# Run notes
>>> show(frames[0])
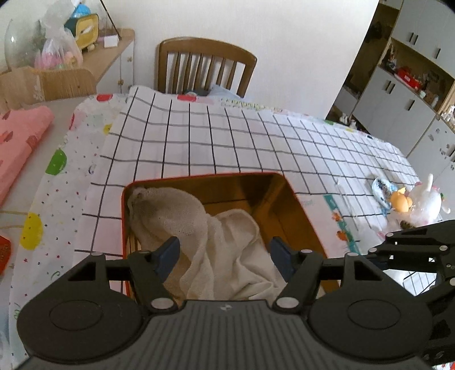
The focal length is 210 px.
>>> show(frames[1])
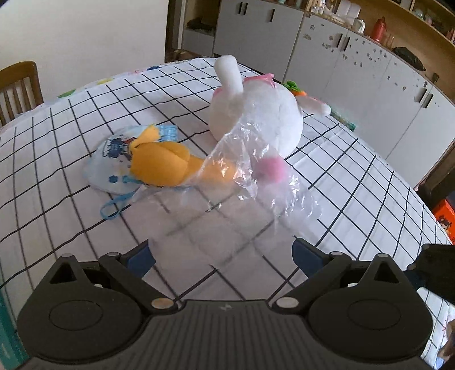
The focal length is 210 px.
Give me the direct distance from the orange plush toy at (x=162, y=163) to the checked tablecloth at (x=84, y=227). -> 9.4 cm
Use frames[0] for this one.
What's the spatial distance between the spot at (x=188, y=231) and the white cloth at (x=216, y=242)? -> 2.8 cm
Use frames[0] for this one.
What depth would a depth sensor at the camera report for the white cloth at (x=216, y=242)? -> 18.3 cm
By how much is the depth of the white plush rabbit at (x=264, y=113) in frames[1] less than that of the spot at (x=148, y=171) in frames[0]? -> 9.4 cm
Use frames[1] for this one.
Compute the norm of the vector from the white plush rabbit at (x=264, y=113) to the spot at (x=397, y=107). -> 180.6 cm
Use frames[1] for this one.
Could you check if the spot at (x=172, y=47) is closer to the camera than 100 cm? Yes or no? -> No
